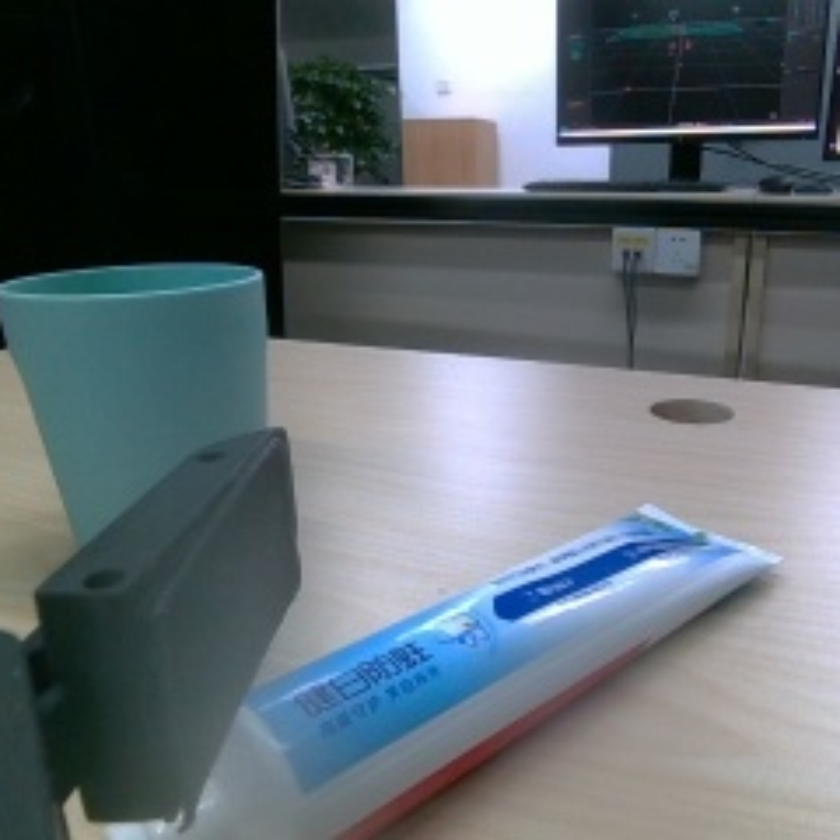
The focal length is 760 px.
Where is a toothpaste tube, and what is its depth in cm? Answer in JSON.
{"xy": [365, 729], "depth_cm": 15.1}
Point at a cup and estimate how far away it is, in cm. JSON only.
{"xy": [134, 337], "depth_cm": 23.6}
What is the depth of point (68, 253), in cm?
138.4
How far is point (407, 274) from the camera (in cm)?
164.8
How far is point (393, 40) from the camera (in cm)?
261.8
